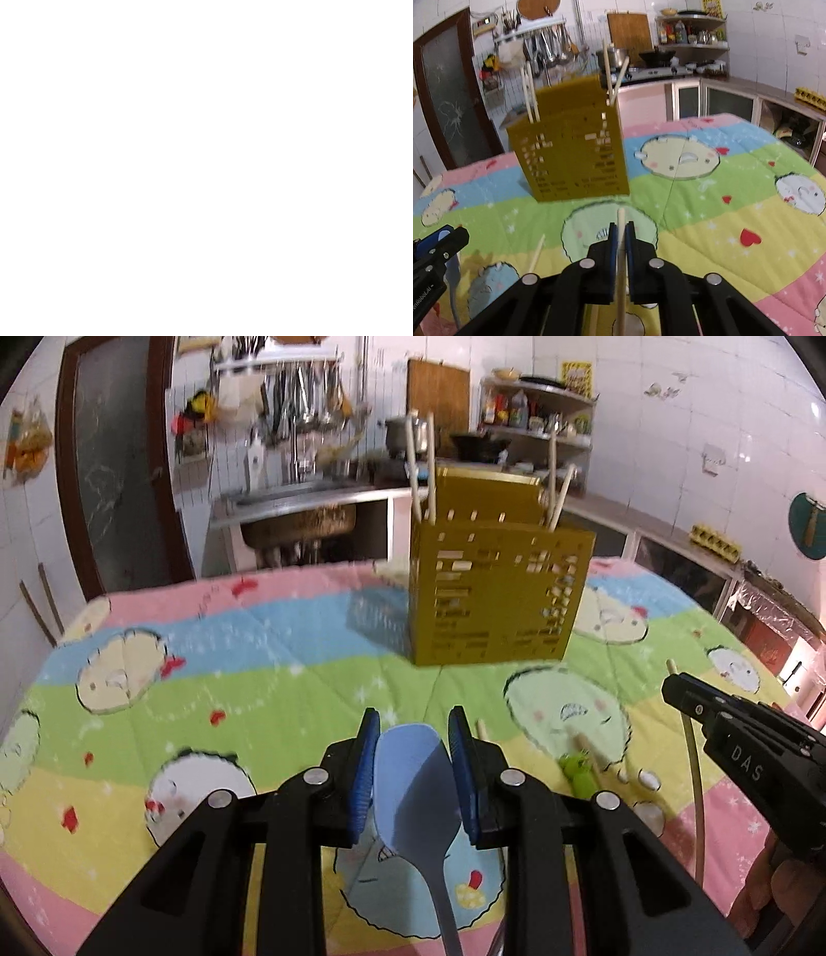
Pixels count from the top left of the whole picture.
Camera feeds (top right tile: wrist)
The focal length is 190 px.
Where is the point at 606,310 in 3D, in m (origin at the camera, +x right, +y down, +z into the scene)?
(-0.012, 0.129, 0.133)

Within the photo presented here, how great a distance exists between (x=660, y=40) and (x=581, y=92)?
6.126ft

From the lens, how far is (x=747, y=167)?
256mm

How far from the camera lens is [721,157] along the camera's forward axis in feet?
0.96

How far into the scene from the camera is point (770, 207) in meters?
0.18

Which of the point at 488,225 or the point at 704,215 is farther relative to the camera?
the point at 488,225

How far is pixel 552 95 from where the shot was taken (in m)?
0.27

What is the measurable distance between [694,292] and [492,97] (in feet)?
5.60

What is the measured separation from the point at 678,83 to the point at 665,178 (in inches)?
49.98

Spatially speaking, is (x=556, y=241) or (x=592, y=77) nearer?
(x=556, y=241)

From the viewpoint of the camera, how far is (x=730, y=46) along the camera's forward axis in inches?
53.85

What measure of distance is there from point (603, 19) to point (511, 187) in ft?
5.61

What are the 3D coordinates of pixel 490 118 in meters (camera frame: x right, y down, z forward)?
(-1.093, -0.434, 1.278)

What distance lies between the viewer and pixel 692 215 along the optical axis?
208 mm

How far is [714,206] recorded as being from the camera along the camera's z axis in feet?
0.69

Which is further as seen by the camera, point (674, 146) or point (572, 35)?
point (572, 35)

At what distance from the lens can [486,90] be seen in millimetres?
1032
